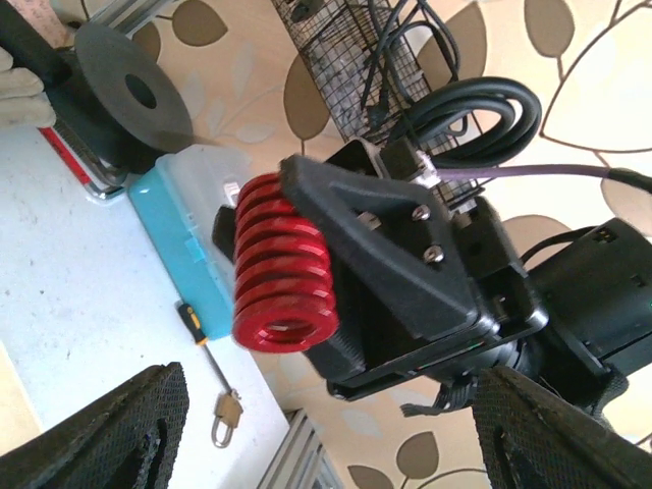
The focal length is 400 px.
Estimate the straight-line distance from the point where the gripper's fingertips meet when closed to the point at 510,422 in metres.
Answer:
0.039

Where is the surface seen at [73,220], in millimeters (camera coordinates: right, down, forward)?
(-299, -33, 454)

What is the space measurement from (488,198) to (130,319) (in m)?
0.491

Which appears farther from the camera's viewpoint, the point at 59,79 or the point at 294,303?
the point at 59,79

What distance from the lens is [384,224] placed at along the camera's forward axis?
0.521 ft

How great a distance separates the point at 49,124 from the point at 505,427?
1.799 ft

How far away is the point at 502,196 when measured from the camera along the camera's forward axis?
55.3cm

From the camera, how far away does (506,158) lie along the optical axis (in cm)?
48.0

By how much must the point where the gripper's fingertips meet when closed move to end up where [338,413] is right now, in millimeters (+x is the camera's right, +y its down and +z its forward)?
(10, 254, 600)

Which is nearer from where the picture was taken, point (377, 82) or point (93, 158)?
point (377, 82)

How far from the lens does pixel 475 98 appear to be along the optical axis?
387 mm

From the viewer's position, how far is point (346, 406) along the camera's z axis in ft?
2.260

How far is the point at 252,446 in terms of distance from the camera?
555 mm

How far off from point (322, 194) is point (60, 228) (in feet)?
1.442

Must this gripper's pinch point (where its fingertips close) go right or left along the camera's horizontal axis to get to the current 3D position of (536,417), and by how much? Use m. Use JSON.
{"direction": "right", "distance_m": 0.036}

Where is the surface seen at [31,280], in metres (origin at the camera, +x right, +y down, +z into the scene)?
(-0.294, 0.031, 0.383)

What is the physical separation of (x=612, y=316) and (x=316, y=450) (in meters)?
0.616

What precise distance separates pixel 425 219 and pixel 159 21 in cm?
68.9

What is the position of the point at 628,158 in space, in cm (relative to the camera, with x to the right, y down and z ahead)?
(38.7, -11.9, 51.3)

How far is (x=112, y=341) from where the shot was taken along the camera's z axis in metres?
0.433

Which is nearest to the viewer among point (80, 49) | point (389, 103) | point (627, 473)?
point (627, 473)

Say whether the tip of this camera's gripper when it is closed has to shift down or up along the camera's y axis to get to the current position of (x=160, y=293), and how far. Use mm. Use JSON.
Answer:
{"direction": "down", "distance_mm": 26}

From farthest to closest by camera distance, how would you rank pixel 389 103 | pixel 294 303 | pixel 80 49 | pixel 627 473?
pixel 80 49 → pixel 389 103 → pixel 294 303 → pixel 627 473

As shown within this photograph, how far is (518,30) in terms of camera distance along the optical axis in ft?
1.692

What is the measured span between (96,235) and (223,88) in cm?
31.2

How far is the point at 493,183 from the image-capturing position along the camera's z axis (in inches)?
21.79

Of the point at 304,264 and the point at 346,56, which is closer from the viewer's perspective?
the point at 304,264
